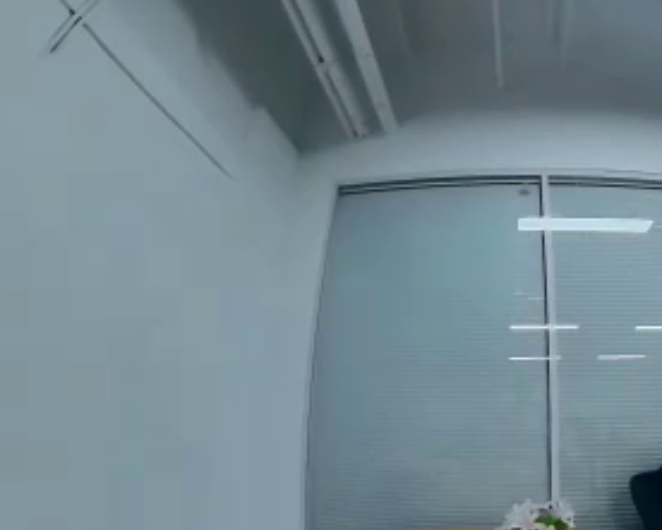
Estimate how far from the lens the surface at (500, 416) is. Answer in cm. 120.0 centimetres.
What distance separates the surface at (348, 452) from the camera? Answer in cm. 139.4 centimetres.
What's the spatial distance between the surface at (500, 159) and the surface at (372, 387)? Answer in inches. 49.2 inches.
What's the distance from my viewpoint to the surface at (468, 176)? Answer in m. 1.700 metres.
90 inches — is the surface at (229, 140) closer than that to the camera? Yes.
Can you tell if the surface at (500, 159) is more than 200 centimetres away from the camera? No.
